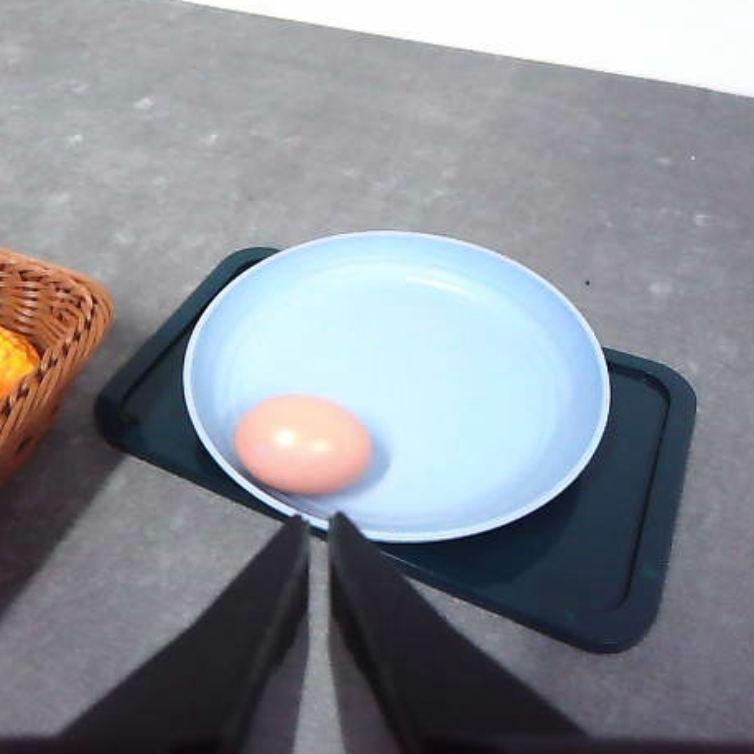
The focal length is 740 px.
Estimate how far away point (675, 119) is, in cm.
57.8
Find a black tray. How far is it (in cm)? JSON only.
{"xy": [573, 572], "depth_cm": 30.6}
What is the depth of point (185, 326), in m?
0.408
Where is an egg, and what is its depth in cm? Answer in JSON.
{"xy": [298, 442], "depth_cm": 30.3}
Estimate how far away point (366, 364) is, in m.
0.383
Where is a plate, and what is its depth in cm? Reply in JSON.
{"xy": [471, 371], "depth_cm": 37.6}
